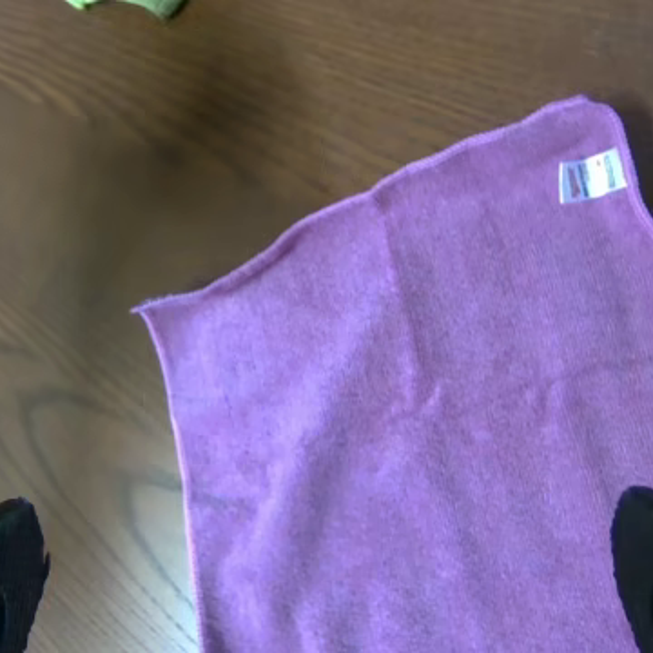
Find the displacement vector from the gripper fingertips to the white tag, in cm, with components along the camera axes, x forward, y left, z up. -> (22.0, -15.0, 11.3)
